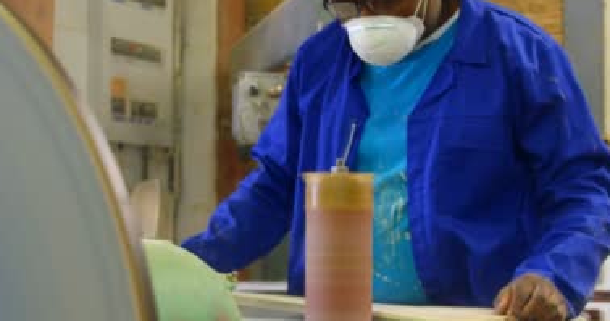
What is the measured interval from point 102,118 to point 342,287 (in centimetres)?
339

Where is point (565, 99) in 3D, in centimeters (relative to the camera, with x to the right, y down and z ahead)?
(39, -9, 173)

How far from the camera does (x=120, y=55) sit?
186 inches

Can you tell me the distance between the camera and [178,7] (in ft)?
17.1

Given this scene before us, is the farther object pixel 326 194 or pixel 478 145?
pixel 478 145

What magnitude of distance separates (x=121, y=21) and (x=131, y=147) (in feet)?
1.73

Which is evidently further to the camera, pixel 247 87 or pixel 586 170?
pixel 247 87

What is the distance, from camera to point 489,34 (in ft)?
5.85

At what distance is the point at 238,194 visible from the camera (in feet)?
6.54

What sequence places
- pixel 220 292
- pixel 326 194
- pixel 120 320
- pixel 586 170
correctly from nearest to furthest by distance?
pixel 120 320 → pixel 220 292 → pixel 326 194 → pixel 586 170

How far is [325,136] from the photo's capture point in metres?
1.90

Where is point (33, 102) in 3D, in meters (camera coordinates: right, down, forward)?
(-0.14, -0.03, 0.60)

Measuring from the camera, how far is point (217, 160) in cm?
525

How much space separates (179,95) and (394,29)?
3.46 metres

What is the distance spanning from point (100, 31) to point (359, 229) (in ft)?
11.3

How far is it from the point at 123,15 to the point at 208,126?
711 millimetres

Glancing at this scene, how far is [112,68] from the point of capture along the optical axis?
4655 millimetres

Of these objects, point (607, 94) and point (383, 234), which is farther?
point (607, 94)

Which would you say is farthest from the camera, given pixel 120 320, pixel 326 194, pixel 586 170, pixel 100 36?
pixel 100 36

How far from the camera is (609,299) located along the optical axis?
12.7 feet

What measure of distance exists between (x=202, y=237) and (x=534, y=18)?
3230 mm

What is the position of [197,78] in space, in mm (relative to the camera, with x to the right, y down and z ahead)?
(-477, -366, 5202)

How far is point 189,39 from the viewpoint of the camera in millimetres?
5223
